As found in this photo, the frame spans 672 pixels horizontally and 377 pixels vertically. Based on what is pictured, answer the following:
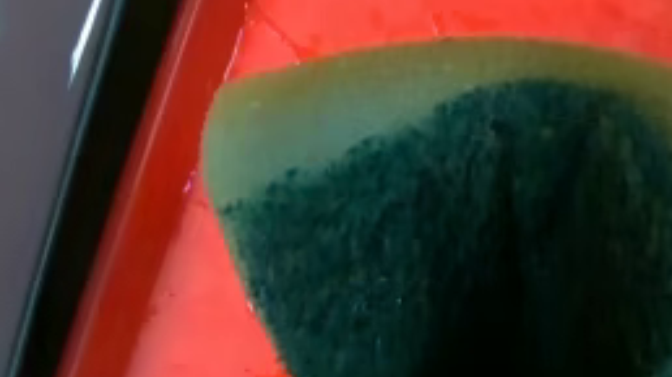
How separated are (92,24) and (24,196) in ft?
0.138

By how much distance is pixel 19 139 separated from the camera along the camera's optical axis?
0.208 metres

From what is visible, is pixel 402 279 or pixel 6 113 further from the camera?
pixel 6 113

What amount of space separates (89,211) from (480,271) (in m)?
0.157

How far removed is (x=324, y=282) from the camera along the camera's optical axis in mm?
74

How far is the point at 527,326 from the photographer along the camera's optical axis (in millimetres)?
70

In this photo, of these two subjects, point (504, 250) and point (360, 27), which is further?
point (360, 27)

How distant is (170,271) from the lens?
0.216 metres

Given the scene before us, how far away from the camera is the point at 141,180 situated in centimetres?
19.9

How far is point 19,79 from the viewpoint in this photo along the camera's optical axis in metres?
0.206

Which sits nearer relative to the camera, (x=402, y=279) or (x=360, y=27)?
(x=402, y=279)

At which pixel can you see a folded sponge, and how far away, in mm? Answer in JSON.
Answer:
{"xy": [517, 271], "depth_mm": 71}

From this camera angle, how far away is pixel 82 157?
211mm

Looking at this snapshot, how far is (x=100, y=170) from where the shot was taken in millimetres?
212

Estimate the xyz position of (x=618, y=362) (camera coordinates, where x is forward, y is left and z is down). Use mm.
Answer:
(68, -23, 15)

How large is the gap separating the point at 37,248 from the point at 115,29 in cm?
5.3

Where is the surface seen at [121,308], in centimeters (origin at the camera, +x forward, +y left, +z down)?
(20.9, 4.7, 2.7)
